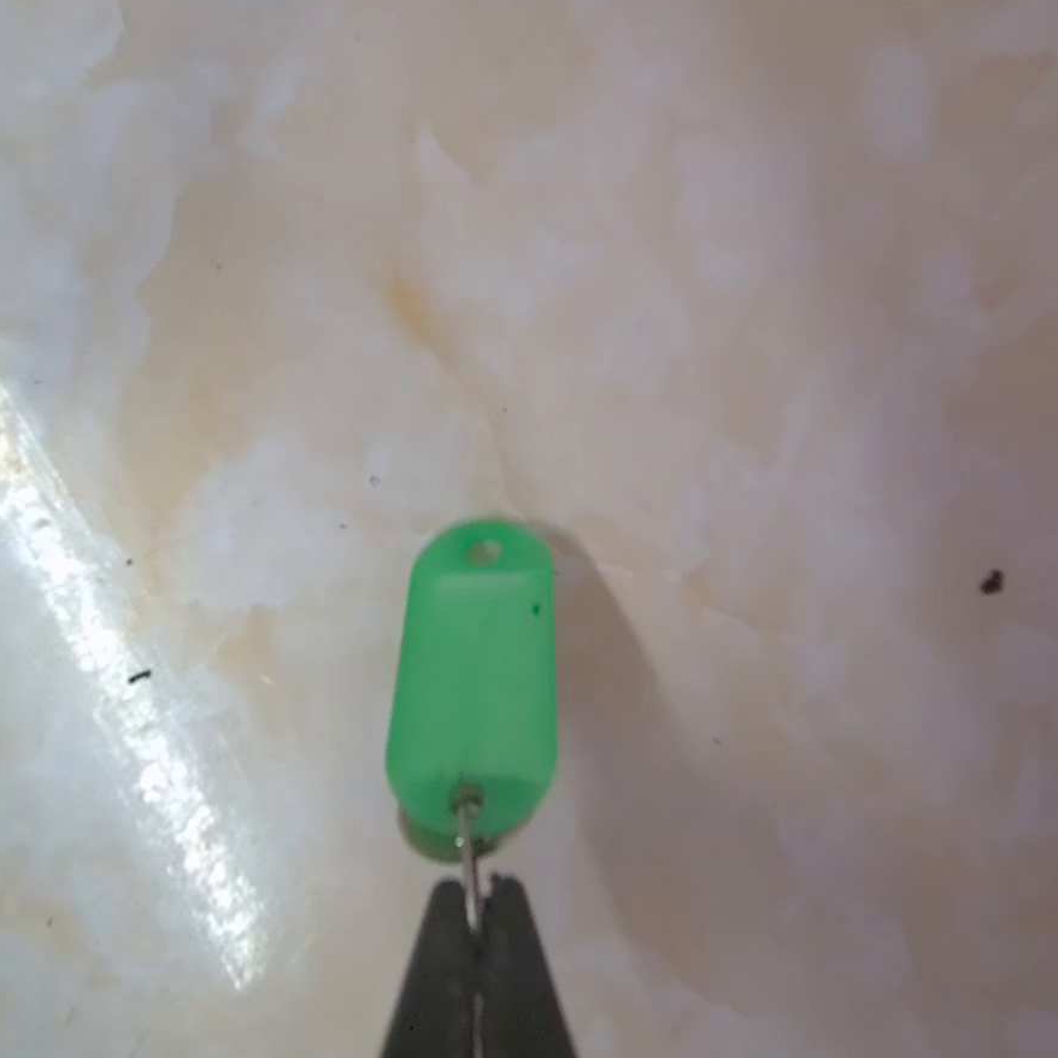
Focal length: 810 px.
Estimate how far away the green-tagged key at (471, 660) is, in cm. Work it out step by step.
Real size: about 4.2 cm
Opposite edges: (471, 522), (471, 834)
Size in pixels = 834 - 522 = 312 px
Distance from the camera = focal length * real size / size in pixels = 810 * 4.2 / 312 = 10.9 cm
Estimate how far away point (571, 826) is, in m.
0.135
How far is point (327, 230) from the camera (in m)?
0.130
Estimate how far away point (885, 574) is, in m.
0.136
